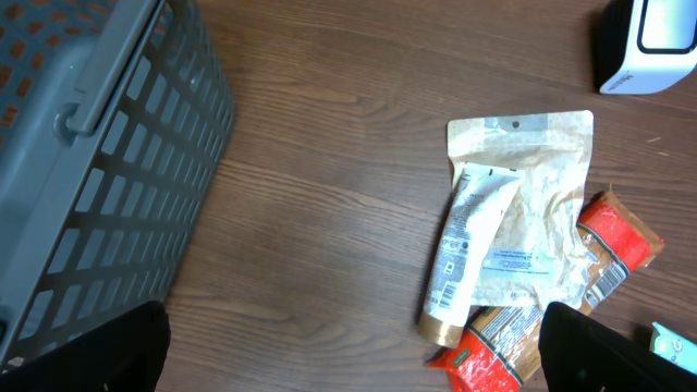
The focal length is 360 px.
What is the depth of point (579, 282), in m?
0.382
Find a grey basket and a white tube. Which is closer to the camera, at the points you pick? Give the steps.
Grey basket: pixel (117, 97), depth ~ 18.5 cm
White tube: pixel (490, 183), depth ~ 40.9 cm
Depths: 18.5 < 40.9
Closer to the camera: grey basket
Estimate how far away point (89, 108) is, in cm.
17.6
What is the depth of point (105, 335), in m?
0.072
